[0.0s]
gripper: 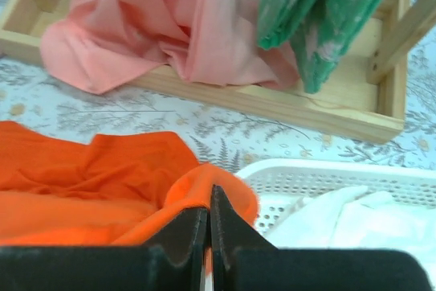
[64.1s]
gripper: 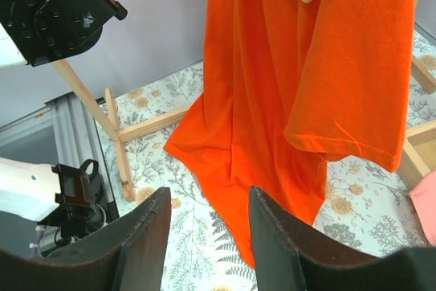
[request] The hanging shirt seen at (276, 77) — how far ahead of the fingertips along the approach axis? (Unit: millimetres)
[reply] 266 mm.
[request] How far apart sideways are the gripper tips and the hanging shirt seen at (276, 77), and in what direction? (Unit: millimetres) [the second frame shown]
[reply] Right 86 mm.
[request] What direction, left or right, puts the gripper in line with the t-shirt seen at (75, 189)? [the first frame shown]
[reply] Left.
